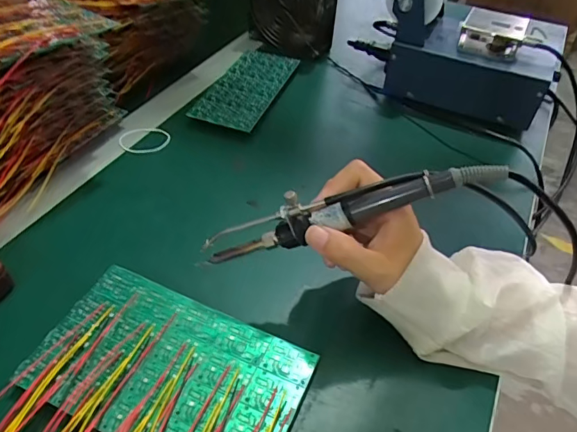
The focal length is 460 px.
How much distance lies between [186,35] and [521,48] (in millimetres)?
397

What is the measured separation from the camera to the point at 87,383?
293mm

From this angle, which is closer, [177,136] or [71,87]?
[71,87]

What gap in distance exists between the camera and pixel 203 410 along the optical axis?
0.29m

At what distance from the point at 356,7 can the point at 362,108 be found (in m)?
0.35

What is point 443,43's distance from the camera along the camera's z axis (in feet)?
1.73

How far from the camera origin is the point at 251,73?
22.58 inches

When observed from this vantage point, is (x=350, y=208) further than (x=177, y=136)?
No

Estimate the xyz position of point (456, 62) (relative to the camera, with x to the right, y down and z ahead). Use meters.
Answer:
(0.188, -0.172, 0.511)

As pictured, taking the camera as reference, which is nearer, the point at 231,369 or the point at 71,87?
the point at 231,369

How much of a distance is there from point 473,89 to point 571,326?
305 mm

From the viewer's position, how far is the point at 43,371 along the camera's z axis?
29.8 centimetres

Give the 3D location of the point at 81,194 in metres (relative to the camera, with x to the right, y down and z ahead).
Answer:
(-0.193, -0.020, 0.427)

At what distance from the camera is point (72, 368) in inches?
11.78

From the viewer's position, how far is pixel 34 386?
290 mm

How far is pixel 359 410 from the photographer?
0.997ft

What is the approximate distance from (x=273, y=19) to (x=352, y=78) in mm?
142

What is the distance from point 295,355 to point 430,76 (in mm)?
368

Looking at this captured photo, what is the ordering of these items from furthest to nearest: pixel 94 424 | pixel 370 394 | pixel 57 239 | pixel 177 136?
pixel 177 136 > pixel 57 239 > pixel 370 394 > pixel 94 424

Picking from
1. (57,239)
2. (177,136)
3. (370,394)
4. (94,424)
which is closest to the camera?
(94,424)

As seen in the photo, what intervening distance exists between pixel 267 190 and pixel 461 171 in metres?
0.22

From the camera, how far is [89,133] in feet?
1.54

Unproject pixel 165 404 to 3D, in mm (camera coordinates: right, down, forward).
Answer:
(-77, 118, 287)
